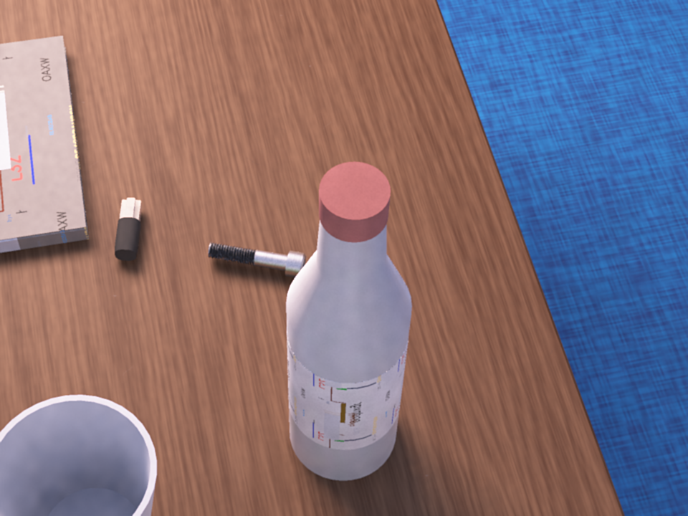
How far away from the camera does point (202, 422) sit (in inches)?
29.85

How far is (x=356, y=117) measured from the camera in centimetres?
88.1

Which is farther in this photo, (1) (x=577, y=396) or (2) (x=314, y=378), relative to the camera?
(1) (x=577, y=396)

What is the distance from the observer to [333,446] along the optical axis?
705 mm

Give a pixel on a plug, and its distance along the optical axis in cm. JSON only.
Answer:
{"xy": [128, 230], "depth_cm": 81.2}

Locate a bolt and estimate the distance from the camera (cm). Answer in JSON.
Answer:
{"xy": [259, 258], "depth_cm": 80.5}

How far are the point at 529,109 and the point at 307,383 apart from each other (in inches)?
54.57

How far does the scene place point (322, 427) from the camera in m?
0.690

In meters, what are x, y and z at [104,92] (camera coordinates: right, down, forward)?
(-0.158, -0.109, 0.888)

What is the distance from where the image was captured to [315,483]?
0.740 metres

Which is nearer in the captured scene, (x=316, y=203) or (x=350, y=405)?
(x=350, y=405)

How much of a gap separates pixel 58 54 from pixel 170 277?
0.612 feet

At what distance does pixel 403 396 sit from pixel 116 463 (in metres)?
0.169

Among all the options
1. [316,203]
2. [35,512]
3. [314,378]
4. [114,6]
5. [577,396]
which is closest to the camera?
[314,378]

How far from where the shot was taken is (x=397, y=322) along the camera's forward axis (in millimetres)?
626

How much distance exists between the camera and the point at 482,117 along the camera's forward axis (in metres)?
1.975

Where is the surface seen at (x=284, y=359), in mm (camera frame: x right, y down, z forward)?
(-35, 59, 781)

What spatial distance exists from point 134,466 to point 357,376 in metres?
0.137

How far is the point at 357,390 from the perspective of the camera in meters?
0.652
